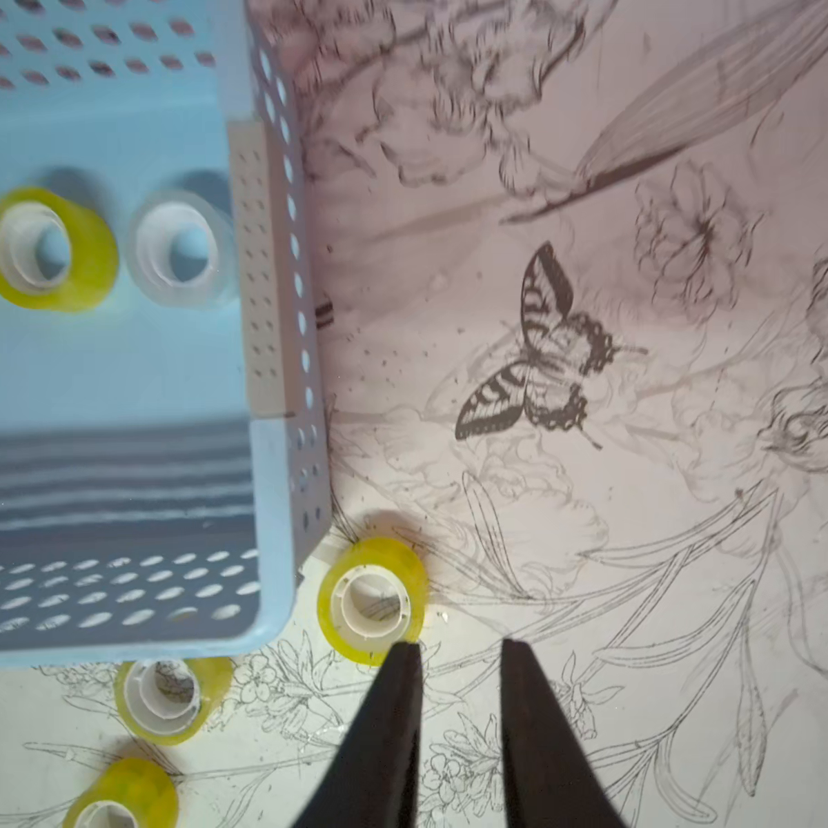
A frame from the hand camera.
Getting the fingertips onto the yellow roll at <31, 211> requires moving 190 mm to the left, 69 mm up and 153 mm forward.
Viewed through the wrist-mounted camera, the colourless tape roll at <174, 214> is displaced vertically from the gripper's boresight by 68 mm up.
Along where the gripper points, the separation between its tips and the colourless tape roll at <174, 214> is 154 mm.
To bring the tool in line with the colourless tape roll at <174, 214>, nudge it left.
